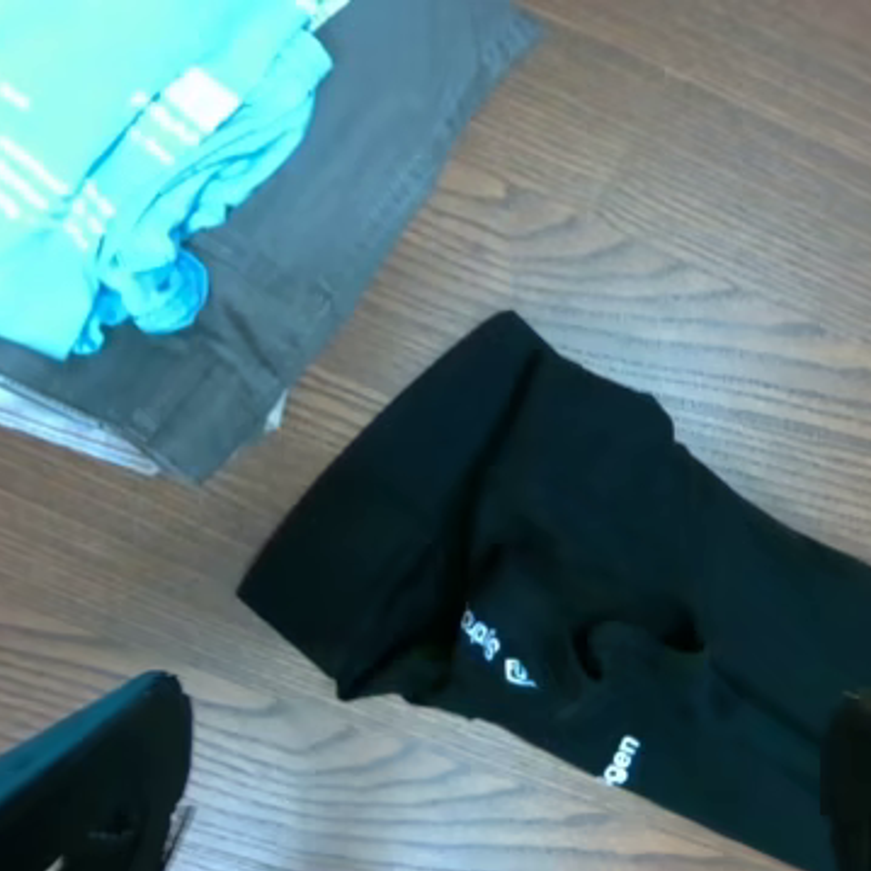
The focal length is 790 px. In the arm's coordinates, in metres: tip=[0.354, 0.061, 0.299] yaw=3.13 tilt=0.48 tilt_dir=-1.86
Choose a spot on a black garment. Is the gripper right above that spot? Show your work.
Black garment: pixel (517, 505)
Spot straight below the gripper: (424, 505)
Gap right in the image ≈ 0.047 m
Gap up in the image ≈ 0.000 m
Image right, in the arm's axes = (cos(yaw), sin(yaw)) = (cos(3.13), sin(3.13)) = (-1.000, 0.012)
Image up, in the arm's axes = (-sin(yaw), cos(yaw)) = (-0.012, -1.000)
Move = gap right * image right + gap up * image up = 0.047 * (-1.000, 0.012) + 0.000 * (-0.012, -1.000) = (-0.047, 0.001) m
New position = tip + move = (0.354, 0.061) + (-0.047, 0.001) = (0.307, 0.062) m
Distance to move = sqrt((-0.047)^2 + 0.001^2) = 0.047 m
Lined up (within 0.02 m)? 0.047 >= 0.02, so no
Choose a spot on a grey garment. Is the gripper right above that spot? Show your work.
Grey garment: pixel (183, 389)
Spot straight below the gripper: (424, 505)
Gap right in the image ≈ -0.097 m
Gap up in the image ≈ 0.051 m
Image right, in the arm's axes = (cos(yaw), sin(yaw)) = (cos(3.13), sin(3.13)) = (-1.000, 0.012)
Image up, in the arm's axes = (-sin(yaw), cos(yaw)) = (-0.012, -1.000)
Move = gap right * image right + gap up * image up = -0.097 * (-1.000, 0.012) + 0.051 * (-0.012, -1.000) = (0.096, -0.052) m
New position = tip + move = (0.354, 0.061) + (0.096, -0.052) = (0.450, 0.009) m
Distance to move = sqrt(0.096^2 + (-0.052)^2) = 0.109 m
Lined up (within 0.02 m)? 0.109 >= 0.02, so no
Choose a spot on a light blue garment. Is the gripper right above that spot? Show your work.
Light blue garment: pixel (1, 141)
Spot straight below the gripper: (424, 505)
Gap right in the image ≈ -0.158 m
Gap up in the image ≈ 0.138 m
Image right, in the arm's axes = (cos(yaw), sin(yaw)) = (cos(3.13), sin(3.13)) = (-1.000, 0.012)
Image up, in the arm's axes = (-sin(yaw), cos(yaw)) = (-0.012, -1.000)
Move = gap right * image right + gap up * image up = -0.158 * (-1.000, 0.012) + 0.138 * (-0.012, -1.000) = (0.156, -0.140) m
New position = tip + move = (0.354, 0.061) + (0.156, -0.140) = (0.510, -0.079) m
Distance to move = sqrt(0.156^2 + (-0.140)^2) = 0.210 m
Lined up (within 0.02 m)? 0.210 >= 0.02, so no
